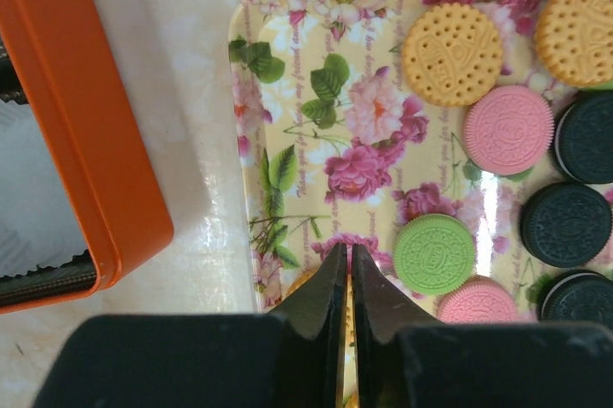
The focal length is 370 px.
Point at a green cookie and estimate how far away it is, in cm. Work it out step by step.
Position in the image: (434, 254)
Edge pixels: (393, 254), (474, 254)
Size in the image = 474 - 393 = 81 px
Real size: about 4.4 cm
Distance from the camera = focal length * real size / size in the image = 370 * 4.4 / 81 = 20.1 cm
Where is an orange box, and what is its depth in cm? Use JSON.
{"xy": [50, 29], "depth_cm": 14.9}
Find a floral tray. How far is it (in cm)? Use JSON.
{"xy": [339, 186], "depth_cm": 19.8}
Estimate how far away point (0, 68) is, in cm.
15.4
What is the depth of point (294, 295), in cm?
9.2
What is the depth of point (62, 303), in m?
0.22
